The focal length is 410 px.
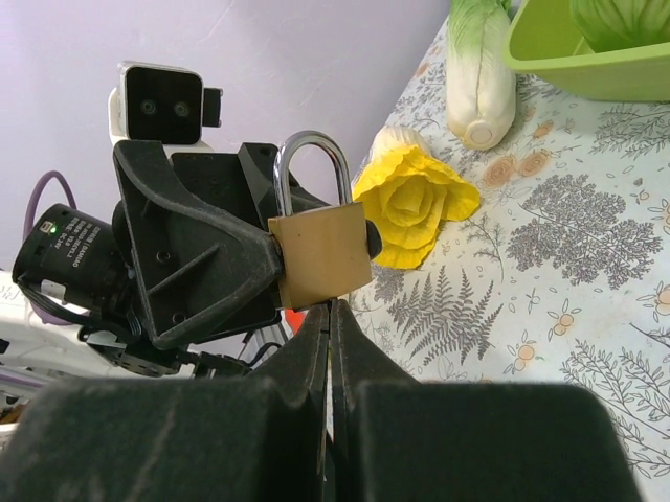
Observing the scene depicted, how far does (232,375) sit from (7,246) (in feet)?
1.559

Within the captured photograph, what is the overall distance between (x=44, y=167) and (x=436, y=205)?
24.59 inches

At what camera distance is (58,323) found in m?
0.322

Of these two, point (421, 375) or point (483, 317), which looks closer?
point (483, 317)

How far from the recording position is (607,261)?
27.7 centimetres

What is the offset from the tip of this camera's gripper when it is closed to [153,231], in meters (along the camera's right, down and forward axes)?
(-0.082, -0.030, 0.038)

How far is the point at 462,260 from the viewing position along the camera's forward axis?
1.323ft

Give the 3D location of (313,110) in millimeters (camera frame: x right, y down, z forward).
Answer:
(-40, -269, 761)

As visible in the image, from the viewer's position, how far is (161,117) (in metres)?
0.229

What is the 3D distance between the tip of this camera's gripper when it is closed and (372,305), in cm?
36.0

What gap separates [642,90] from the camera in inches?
11.04

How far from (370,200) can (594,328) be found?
246mm

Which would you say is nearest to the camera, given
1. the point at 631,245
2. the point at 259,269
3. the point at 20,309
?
the point at 259,269

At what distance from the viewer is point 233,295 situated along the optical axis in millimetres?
146

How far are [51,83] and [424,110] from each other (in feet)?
1.910

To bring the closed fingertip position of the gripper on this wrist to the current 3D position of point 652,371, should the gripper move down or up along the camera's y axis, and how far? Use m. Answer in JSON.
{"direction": "down", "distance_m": 0.046}

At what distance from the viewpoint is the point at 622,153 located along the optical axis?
306mm

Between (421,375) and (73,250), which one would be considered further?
(421,375)

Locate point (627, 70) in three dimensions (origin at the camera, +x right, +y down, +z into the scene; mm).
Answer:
(181, -115, 252)

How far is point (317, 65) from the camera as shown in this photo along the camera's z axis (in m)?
0.742

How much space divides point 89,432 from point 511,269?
0.356 metres

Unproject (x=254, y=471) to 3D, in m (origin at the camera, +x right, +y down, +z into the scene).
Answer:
(-0.006, 0.017, 0.032)

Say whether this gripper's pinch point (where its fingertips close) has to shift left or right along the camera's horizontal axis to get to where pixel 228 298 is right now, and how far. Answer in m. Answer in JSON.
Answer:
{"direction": "left", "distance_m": 0.037}

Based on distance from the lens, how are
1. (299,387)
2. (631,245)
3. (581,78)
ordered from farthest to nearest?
(581,78), (631,245), (299,387)

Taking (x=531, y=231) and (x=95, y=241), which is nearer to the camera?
(x=95, y=241)

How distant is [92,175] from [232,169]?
57.6cm

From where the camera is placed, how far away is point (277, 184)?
137mm
